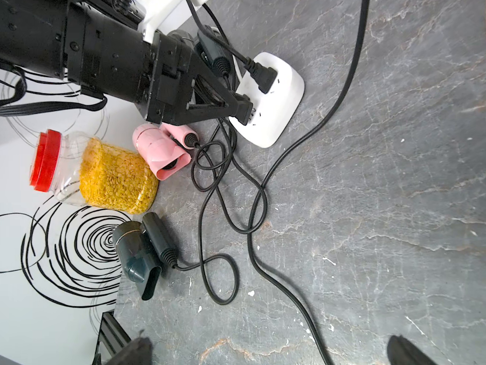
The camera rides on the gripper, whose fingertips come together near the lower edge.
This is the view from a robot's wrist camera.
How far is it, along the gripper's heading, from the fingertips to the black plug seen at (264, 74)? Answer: 26.9cm
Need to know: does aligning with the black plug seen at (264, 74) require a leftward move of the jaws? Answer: yes
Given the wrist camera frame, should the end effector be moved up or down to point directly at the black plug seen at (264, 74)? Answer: up
